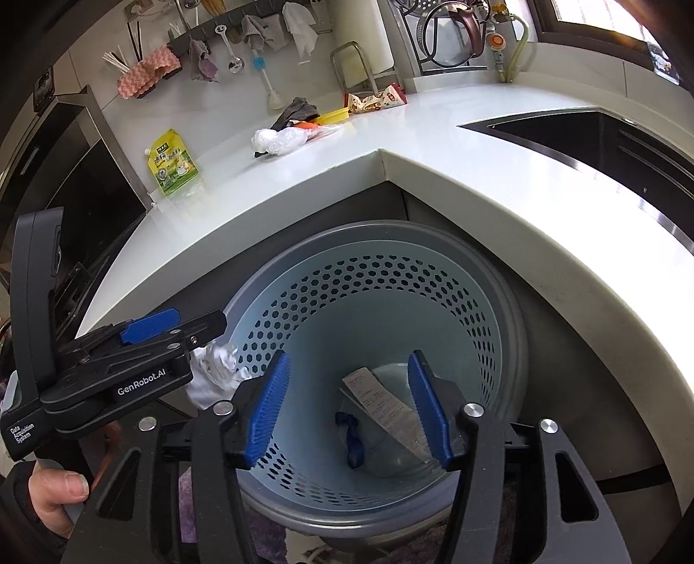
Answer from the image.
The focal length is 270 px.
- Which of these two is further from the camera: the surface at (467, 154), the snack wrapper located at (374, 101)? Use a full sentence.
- Measured from the camera, the farther of the surface at (467, 154) and the snack wrapper located at (374, 101) is the snack wrapper located at (374, 101).
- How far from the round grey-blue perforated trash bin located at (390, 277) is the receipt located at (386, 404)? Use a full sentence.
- The actual distance between the receipt located at (386, 404) and the round grey-blue perforated trash bin located at (390, 277) is close to 18.4 centimeters.
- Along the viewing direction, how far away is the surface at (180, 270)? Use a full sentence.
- The surface at (180, 270) lies at roughly 23.8 centimeters from the camera.
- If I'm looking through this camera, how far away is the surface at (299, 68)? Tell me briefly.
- The surface at (299, 68) sits 54.5 centimeters from the camera.
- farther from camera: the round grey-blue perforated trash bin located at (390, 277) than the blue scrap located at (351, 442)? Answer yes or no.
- No.
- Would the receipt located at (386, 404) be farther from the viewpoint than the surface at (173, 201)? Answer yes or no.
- No.
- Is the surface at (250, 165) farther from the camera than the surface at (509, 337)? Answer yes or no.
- Yes.
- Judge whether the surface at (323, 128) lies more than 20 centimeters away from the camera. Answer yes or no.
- Yes.
